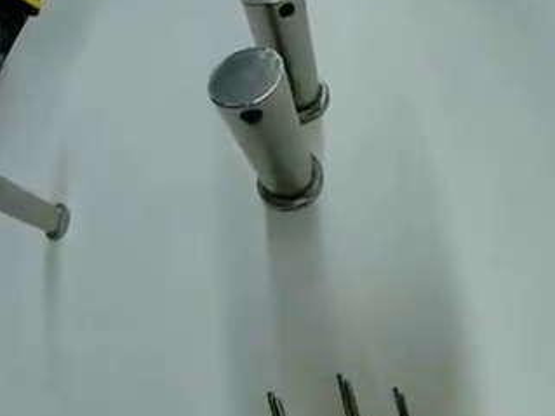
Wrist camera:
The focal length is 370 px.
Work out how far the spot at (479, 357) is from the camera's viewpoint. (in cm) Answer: 10.8 cm
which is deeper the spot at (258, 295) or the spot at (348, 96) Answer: the spot at (348, 96)
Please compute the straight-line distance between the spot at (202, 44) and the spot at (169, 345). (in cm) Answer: 15.2 cm
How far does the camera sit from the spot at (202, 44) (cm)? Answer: 19.0 cm
